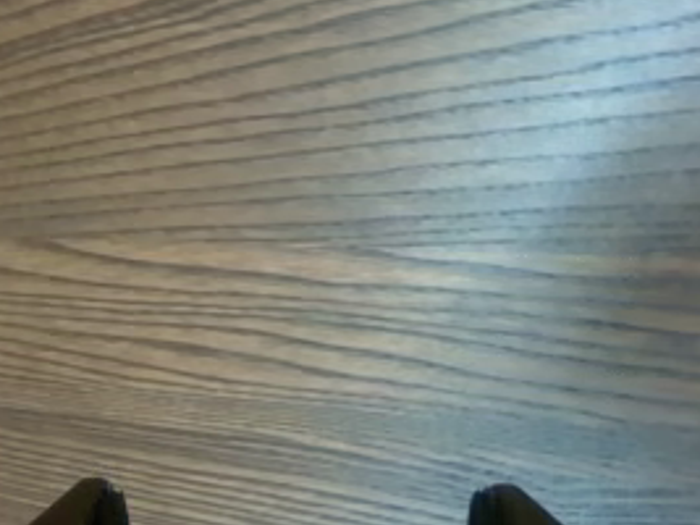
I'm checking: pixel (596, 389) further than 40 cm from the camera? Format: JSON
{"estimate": false}
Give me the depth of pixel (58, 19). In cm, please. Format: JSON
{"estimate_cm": 32.2}
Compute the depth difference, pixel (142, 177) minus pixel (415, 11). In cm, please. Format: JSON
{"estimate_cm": 4.3}
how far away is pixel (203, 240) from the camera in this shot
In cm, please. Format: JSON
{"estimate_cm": 31.5}
